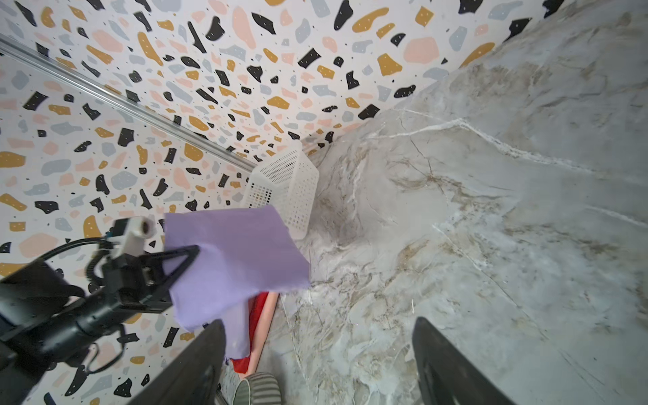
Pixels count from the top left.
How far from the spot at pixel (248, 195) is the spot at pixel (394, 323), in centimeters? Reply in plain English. The distance is about 62.5 centimetres.
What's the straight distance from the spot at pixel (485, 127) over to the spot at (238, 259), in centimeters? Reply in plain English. Around 41.0 centimetres.
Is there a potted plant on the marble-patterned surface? No, there is no potted plant there.
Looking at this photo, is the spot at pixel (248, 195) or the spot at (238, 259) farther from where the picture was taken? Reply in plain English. The spot at pixel (248, 195), by depth.
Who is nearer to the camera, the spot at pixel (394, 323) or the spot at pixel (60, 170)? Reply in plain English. The spot at pixel (394, 323) is closest.
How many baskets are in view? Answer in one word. One
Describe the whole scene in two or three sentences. A black robot arm at the left is holding a piece of purple fabric above a grey marble-patterned surface. Behind it are a white perforated basket and some red, peach and striped items, next to a surface with a colourful terrazzo pattern. Two blurry dark gripper fingers show at the bottom edge.
